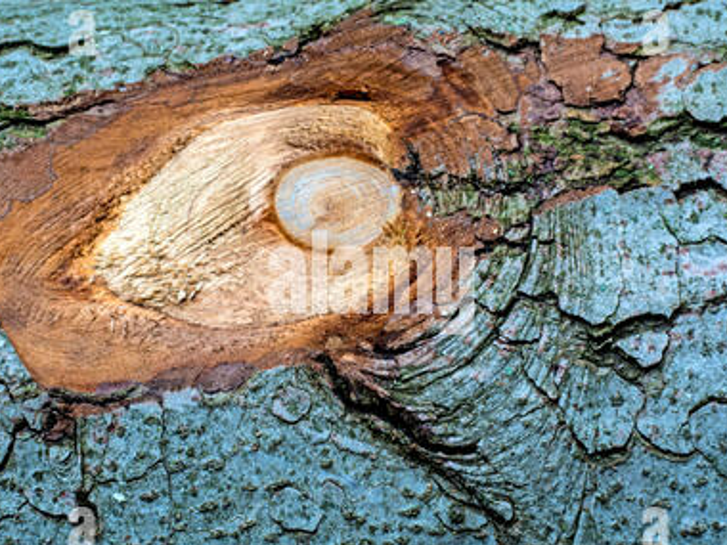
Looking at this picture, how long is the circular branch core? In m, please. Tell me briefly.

0.04 m end to end.

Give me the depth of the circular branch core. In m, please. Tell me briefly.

Roughly 0.32 m.

